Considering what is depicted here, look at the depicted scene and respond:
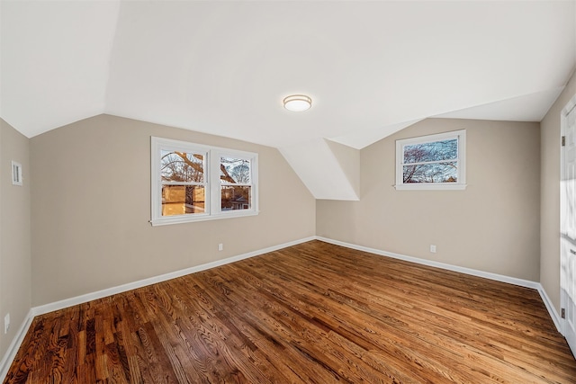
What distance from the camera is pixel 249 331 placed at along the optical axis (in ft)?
6.76

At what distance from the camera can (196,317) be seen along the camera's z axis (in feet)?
7.53

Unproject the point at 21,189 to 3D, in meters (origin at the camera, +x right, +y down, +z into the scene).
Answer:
(-2.54, -0.03, 2.05)

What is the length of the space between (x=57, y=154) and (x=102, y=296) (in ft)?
5.74

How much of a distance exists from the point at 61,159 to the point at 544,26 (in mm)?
4326

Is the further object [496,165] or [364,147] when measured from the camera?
[364,147]

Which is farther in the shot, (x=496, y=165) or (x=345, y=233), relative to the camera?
(x=345, y=233)

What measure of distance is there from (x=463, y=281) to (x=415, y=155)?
2.18 m

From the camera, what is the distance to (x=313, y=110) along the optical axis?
271 cm

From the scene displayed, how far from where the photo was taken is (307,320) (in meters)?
2.23

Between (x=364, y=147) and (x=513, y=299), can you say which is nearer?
(x=513, y=299)

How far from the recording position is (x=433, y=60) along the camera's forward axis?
67.8 inches

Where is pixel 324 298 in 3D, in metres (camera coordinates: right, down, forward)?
(0.46, 1.33, 2.70)

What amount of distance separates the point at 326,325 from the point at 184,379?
128 centimetres

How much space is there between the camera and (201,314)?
235cm

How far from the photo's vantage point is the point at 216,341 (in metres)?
1.93

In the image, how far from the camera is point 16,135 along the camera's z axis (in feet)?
6.48

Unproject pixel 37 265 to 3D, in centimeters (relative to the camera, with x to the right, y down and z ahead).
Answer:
(-268, 79, 231)

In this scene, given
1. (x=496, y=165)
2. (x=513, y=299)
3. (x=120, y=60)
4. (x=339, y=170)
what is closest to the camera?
(x=120, y=60)

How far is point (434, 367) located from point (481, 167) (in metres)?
2.98

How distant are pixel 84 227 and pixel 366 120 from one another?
3.79 metres

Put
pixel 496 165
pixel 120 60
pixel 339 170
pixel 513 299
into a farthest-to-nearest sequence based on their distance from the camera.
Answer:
pixel 339 170, pixel 496 165, pixel 513 299, pixel 120 60

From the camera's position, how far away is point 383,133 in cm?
405
